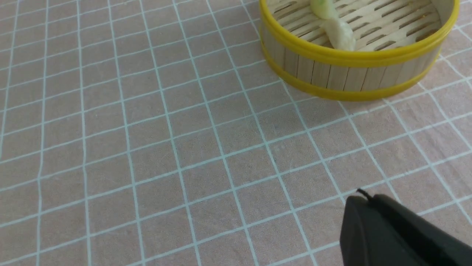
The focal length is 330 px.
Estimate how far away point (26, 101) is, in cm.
42.1
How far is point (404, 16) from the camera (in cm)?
40.9
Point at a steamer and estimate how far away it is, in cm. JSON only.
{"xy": [354, 70], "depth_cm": 34.2}
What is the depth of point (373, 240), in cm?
8.9
